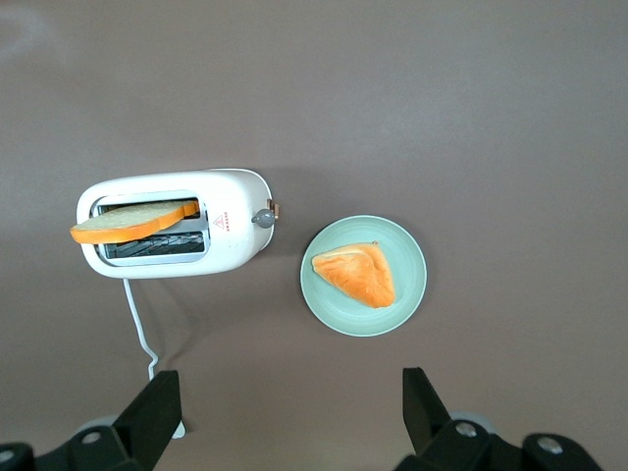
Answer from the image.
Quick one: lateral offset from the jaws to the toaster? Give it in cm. Left by 11.4 cm
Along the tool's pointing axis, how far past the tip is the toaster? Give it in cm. 30.8 cm
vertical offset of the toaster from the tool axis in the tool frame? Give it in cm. Up by 1.0 cm
